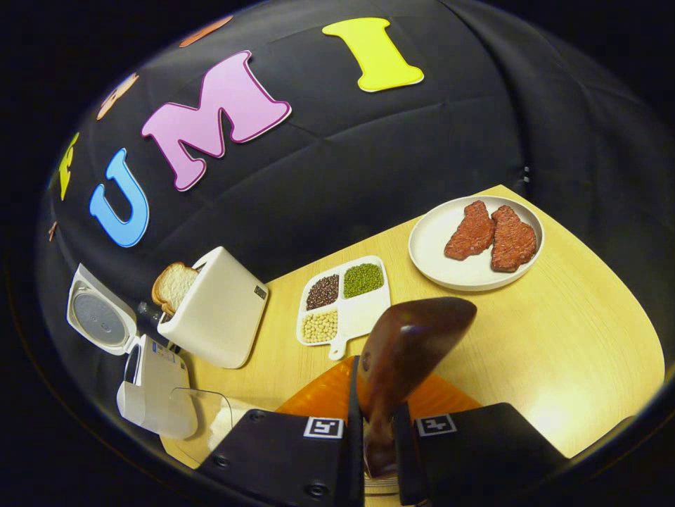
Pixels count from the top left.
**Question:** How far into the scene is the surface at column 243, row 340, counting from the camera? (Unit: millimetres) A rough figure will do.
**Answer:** ~358 mm.

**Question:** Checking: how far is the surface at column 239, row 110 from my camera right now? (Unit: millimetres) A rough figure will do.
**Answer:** ~374 mm.

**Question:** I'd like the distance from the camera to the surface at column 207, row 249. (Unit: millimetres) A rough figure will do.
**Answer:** ~571 mm.

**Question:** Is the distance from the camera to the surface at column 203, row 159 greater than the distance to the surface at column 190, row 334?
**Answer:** Yes.

